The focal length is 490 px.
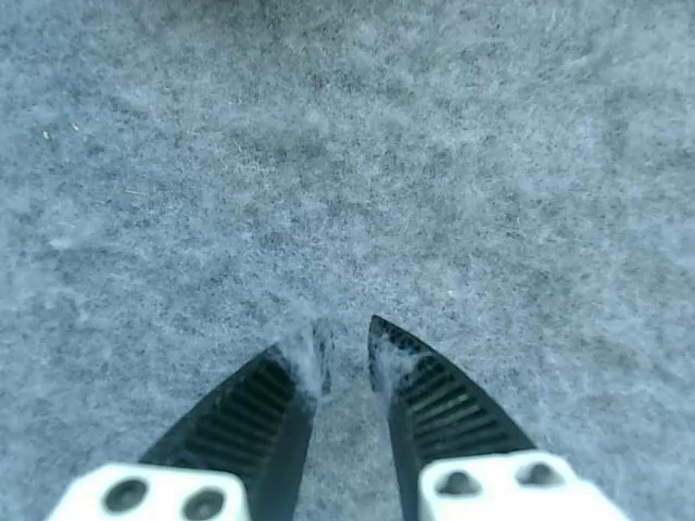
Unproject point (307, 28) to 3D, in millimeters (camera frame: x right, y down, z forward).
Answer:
(-11, -64, 135)

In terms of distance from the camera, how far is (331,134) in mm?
134

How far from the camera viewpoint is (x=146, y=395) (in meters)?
0.13

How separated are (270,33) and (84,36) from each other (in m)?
0.05

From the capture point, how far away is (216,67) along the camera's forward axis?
0.14 meters

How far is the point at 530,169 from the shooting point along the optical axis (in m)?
0.13

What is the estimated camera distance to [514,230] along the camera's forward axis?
132mm

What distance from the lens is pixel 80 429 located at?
0.13m

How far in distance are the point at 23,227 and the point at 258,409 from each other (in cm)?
9.0

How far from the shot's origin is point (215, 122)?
13.5cm

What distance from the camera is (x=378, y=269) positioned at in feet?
0.43

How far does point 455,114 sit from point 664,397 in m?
0.09

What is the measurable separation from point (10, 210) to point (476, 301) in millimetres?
129

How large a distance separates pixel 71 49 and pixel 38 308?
7.2 centimetres

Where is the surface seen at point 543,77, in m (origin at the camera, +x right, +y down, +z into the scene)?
(0.054, -0.050, 0.134)

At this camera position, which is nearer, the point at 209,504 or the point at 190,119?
the point at 209,504

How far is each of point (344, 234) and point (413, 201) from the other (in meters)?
0.02

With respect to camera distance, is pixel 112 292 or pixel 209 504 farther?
pixel 112 292

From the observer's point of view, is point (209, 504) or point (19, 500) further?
point (19, 500)

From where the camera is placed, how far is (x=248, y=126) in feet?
0.44

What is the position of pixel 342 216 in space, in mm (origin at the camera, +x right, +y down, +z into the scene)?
(-1, -12, 133)
